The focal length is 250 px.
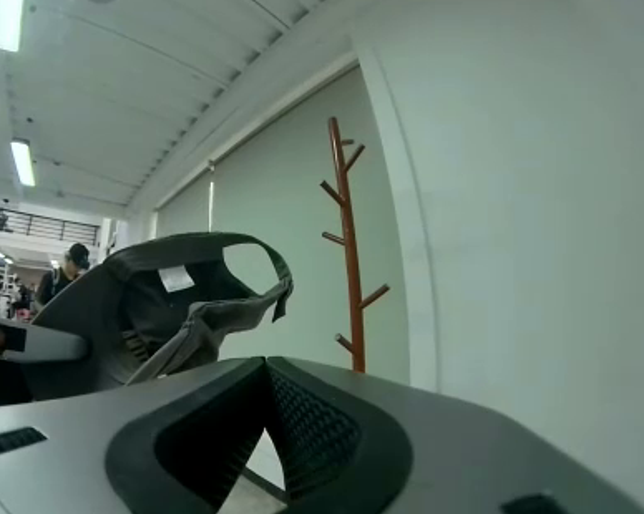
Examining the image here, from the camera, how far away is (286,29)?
1.222m

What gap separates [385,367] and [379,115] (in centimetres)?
113.6

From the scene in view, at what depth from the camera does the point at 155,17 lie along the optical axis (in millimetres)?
863

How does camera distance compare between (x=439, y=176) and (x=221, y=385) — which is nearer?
(x=221, y=385)

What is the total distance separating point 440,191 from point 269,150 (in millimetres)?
1326

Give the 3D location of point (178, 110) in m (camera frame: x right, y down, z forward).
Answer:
(-1.195, -1.251, 1.684)

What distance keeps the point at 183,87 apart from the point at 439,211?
194.3cm

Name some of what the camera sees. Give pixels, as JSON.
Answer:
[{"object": "cap", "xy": [180, 297]}]

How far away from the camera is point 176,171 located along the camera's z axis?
2285 mm

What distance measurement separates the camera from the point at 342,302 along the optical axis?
1.313m

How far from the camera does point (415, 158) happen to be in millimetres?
910

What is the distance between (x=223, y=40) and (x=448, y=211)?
165.6cm

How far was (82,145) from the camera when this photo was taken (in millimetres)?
1647

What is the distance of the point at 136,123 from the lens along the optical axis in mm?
1666

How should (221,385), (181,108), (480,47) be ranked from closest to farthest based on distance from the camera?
(221,385)
(480,47)
(181,108)

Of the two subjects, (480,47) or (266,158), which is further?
(266,158)

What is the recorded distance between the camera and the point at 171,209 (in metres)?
2.796

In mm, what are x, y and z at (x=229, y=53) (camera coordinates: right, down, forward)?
(-582, -1387, 1302)
